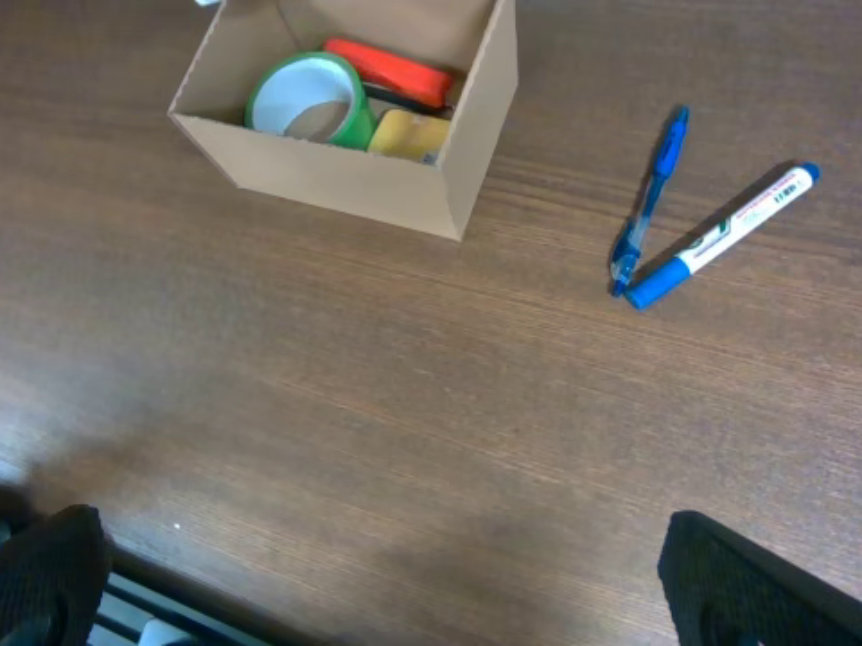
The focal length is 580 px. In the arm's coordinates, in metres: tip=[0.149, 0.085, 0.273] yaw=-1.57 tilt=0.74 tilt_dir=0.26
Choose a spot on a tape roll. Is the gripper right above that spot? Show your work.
Tape roll: pixel (313, 79)
Going straight down, the gripper lands at: (493, 503)
Error right in the picture ≈ -0.120 m
Error up in the picture ≈ 0.308 m
Picture right, in the arm's axes = (cos(yaw), sin(yaw)) = (cos(-1.57), sin(-1.57)) = (0.001, -1.000)
Picture up, in the arm's axes = (-sin(yaw), cos(yaw)) = (1.000, 0.001)
Move = error right × picture right + error up × picture up = -0.120 × (0.001, -1.000) + 0.308 × (1.000, 0.001) = (0.308, 0.120) m
Goal = tip + move = (0.149, 0.085) + (0.308, 0.120) = (0.457, 0.205) m
Length of the move = √(0.308² + 0.120²) = 0.331 m
Lined up (within 0.02 m)? 0.331 ≥ 0.02, so no
